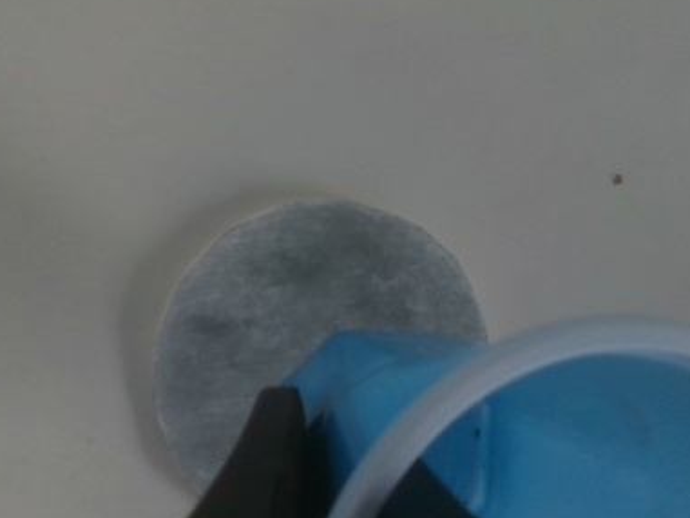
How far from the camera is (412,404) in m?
0.165

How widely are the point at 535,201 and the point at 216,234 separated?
8.7cm

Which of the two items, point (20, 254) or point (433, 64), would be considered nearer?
point (20, 254)

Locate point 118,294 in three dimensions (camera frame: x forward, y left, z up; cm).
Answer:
(19.9, 5.6, -0.9)

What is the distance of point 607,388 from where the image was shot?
0.521 ft

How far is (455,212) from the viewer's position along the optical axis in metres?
0.220

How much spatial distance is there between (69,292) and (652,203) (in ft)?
0.517

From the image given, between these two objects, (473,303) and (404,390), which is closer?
(404,390)

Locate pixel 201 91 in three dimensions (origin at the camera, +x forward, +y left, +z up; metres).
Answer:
(0.206, 0.036, 0.043)

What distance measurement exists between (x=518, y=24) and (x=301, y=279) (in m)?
0.094

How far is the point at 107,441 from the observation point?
7.75 inches

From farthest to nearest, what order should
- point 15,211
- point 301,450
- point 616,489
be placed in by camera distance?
point 15,211 > point 616,489 > point 301,450

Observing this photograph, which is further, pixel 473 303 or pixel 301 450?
pixel 473 303

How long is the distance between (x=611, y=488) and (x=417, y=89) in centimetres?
11.3

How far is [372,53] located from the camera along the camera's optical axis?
217mm

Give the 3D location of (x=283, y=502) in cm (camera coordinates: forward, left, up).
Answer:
(8.5, 0.6, -2.5)

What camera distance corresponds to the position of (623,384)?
15.9 centimetres

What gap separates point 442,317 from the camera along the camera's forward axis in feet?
0.691

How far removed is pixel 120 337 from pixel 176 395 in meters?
0.020

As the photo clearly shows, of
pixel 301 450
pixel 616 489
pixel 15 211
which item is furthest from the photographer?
pixel 15 211

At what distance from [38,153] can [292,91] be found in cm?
6.5

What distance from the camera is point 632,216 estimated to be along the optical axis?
0.231 m

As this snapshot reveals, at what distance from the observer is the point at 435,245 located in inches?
8.51
